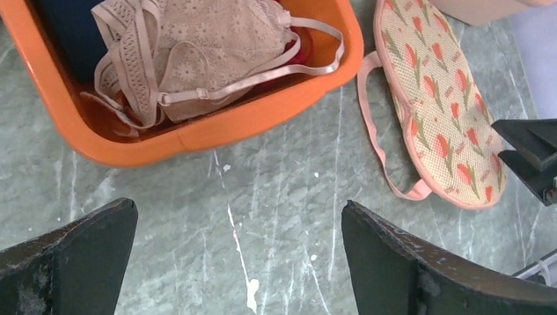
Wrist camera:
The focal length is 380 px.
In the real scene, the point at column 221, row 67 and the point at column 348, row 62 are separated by 12 centimetres, point to point.
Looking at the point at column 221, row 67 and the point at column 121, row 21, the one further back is the point at column 221, row 67.
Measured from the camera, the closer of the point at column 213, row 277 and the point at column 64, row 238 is the point at column 64, row 238.
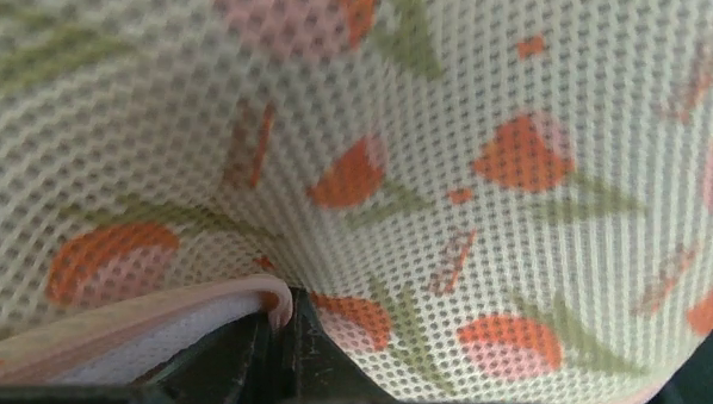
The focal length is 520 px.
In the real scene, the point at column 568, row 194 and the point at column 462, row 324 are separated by 4 centimetres, point to point.
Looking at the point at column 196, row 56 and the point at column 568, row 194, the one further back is the point at column 568, row 194.
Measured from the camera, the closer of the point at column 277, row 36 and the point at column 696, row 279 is the point at column 277, row 36.
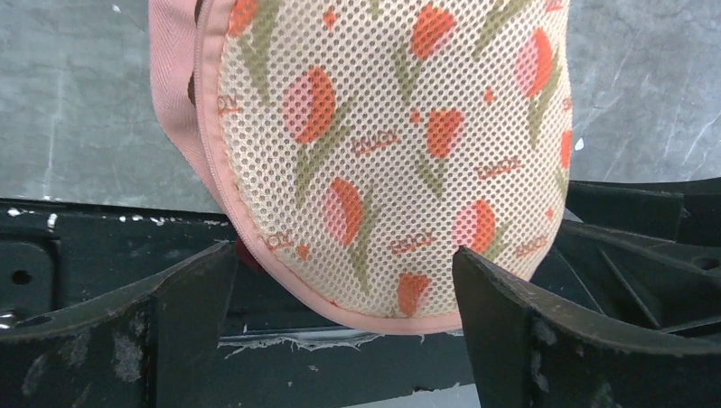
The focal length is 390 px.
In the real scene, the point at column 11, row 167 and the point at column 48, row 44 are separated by 5 centimetres, point to point.
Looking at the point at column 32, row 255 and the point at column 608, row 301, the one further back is the point at column 608, row 301.
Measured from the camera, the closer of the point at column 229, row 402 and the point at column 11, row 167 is the point at column 11, row 167.
